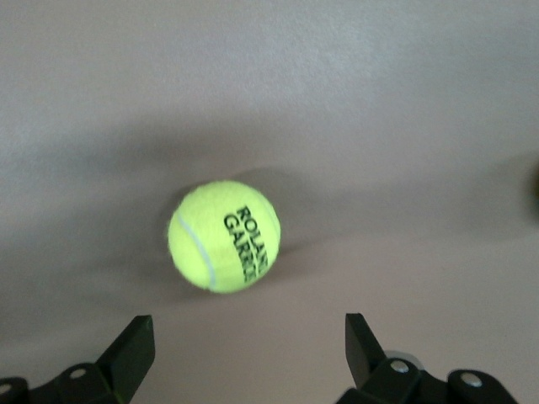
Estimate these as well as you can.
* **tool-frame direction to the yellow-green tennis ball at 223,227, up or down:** up
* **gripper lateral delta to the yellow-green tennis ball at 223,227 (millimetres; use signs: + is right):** -15
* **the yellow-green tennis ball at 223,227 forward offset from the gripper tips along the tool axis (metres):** 0.02
